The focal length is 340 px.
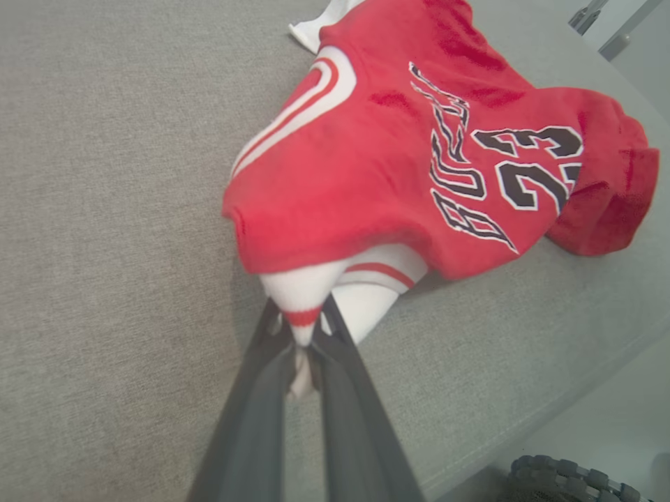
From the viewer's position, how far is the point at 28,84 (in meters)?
0.188

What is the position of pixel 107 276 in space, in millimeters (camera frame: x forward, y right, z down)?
(158, -111, 12)

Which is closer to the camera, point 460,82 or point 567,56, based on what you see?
point 460,82

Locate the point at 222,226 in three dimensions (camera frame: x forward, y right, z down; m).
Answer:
(0.188, -0.062, -0.013)

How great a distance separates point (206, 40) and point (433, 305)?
248 mm

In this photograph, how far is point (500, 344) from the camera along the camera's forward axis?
0.224 metres

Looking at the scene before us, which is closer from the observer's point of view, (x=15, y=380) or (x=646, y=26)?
(x=15, y=380)

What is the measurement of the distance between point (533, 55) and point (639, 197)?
27.8 cm

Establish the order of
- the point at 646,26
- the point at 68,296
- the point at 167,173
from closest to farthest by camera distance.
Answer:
the point at 68,296 → the point at 167,173 → the point at 646,26

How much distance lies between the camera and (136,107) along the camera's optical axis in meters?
0.203

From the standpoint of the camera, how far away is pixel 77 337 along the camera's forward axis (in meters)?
0.143

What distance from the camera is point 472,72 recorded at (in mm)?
297

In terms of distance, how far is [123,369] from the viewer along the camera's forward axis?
0.145 meters

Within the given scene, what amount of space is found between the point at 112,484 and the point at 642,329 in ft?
1.208

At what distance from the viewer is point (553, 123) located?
0.269 m

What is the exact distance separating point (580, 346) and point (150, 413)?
10.85 inches

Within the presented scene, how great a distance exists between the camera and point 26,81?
0.618 feet

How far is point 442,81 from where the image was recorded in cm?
27.3

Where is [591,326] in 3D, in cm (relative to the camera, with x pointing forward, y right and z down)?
(25.7, 18.8, 5.6)

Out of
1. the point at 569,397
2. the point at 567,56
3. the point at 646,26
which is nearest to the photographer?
the point at 569,397

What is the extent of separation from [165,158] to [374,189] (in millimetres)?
140

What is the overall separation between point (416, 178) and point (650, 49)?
1.243 metres

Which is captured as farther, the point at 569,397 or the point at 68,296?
the point at 569,397
